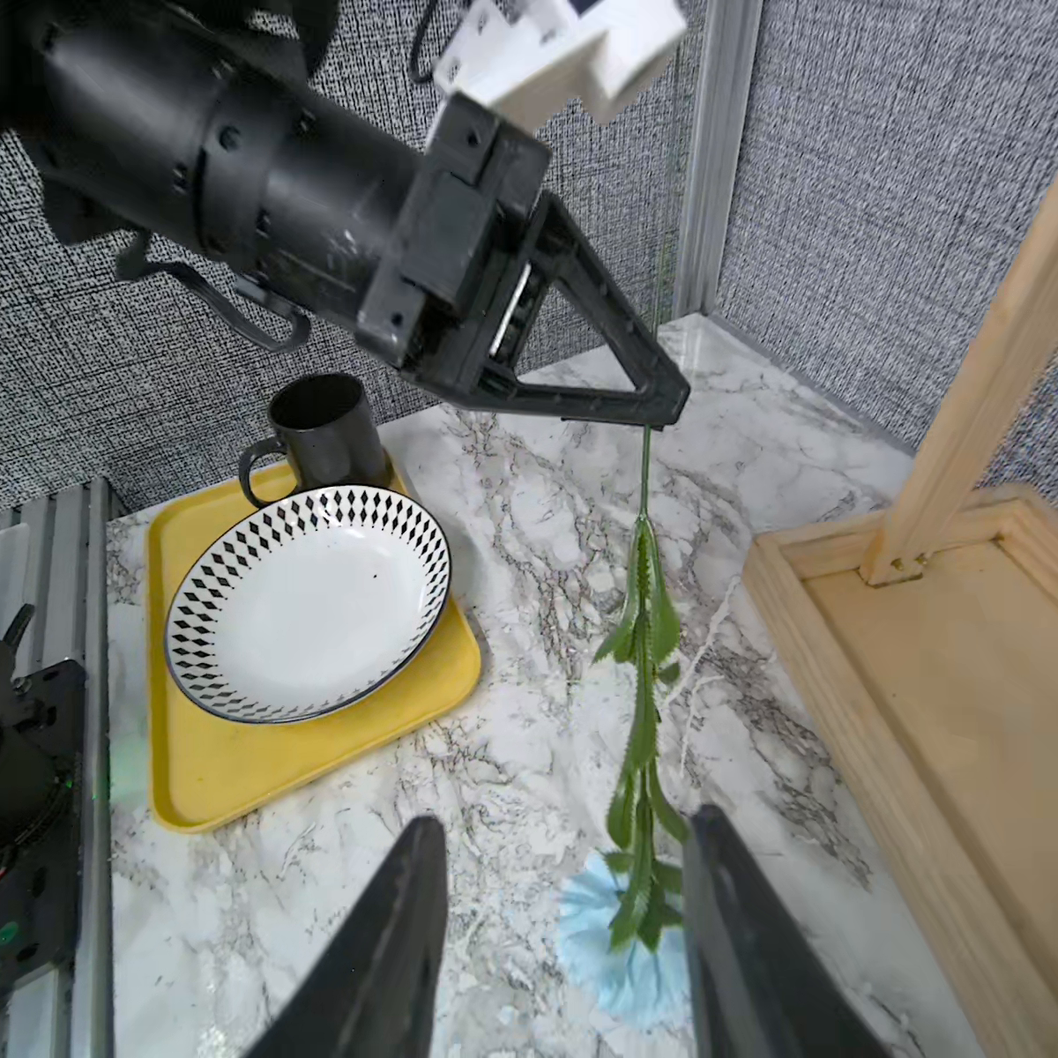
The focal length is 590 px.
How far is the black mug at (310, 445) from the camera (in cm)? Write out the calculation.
Physical span ≈ 9.7 cm
Edges: (299, 379), (317, 487)
Apparent span = √((317 − 299)² + (487 − 379)²) = 109 px
Depth = focal length × physical span ÷ apparent span = 590 × 9.7 ÷ 109 = 52.5 cm
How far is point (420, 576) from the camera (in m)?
0.486
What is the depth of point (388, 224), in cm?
16.0
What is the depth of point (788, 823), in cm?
37.0
